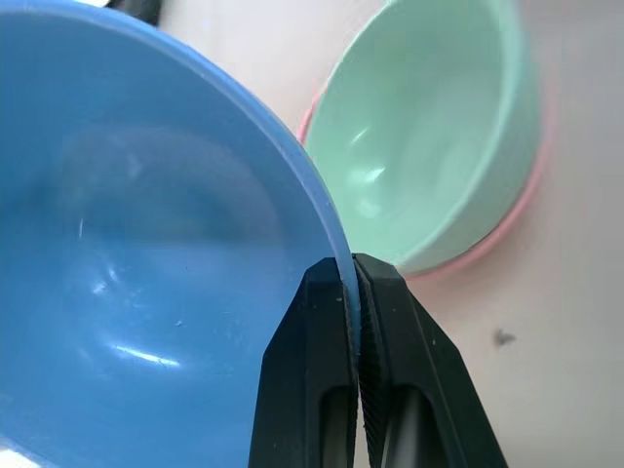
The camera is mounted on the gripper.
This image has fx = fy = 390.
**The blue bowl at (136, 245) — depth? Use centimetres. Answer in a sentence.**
In this image, the depth of the blue bowl at (136, 245) is roughly 13.8cm.

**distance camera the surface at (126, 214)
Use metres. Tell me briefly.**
The depth of the surface at (126, 214) is 0.133m.

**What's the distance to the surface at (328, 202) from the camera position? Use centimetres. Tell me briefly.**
From the lens, the surface at (328, 202) is about 7.5cm away.

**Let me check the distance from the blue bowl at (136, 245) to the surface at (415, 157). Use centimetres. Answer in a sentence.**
In the real scene, the blue bowl at (136, 245) and the surface at (415, 157) are separated by 15.8cm, point to point.

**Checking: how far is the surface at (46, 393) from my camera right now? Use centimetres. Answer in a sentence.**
The z-distance from the camera to the surface at (46, 393) is 13.3cm.

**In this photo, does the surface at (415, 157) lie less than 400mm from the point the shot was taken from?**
yes

